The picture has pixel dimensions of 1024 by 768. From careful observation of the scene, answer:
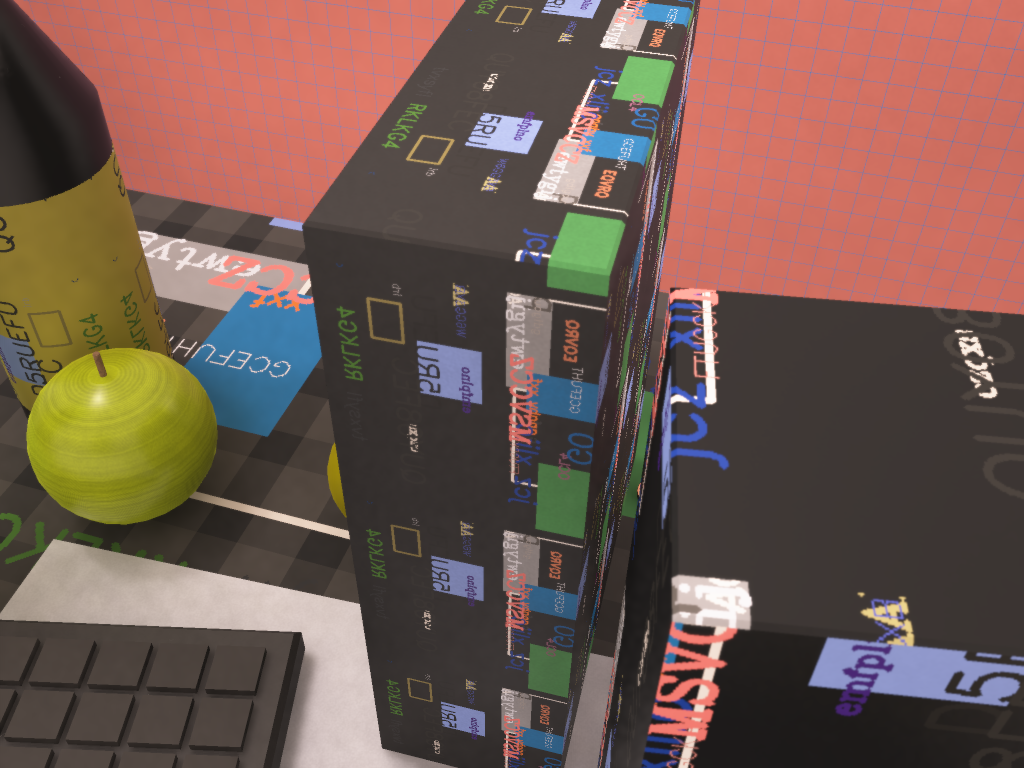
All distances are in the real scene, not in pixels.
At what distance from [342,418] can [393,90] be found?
50.8 cm

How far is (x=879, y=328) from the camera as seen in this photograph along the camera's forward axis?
17.4 centimetres

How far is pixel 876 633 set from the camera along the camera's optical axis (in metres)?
0.129

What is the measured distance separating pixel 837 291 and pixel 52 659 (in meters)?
0.536

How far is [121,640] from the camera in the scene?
0.338 metres

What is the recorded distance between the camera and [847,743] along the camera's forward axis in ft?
0.480

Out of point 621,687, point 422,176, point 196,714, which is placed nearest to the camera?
point 422,176

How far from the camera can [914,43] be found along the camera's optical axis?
1.851 ft

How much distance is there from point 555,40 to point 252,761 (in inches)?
8.93

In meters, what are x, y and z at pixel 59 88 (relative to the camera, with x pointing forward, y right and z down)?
(0.341, -0.153, -0.100)

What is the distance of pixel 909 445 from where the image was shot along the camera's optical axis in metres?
0.153

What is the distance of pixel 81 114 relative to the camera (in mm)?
347

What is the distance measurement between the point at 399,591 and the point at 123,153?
2.113 feet

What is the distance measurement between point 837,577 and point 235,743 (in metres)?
0.231

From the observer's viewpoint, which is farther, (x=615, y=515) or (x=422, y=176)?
(x=615, y=515)

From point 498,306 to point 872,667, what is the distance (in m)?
0.091

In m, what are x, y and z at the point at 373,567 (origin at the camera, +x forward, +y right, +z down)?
(0.257, -0.035, 0.047)

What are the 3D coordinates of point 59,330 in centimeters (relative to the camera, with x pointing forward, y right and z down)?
(38.1, -17.1, -2.0)

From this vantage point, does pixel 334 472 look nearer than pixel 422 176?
No

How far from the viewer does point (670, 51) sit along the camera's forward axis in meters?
0.242

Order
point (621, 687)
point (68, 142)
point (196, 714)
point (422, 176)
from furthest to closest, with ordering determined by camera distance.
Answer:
point (68, 142) → point (196, 714) → point (621, 687) → point (422, 176)

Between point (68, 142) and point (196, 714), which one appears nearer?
point (196, 714)

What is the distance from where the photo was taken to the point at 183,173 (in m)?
0.788
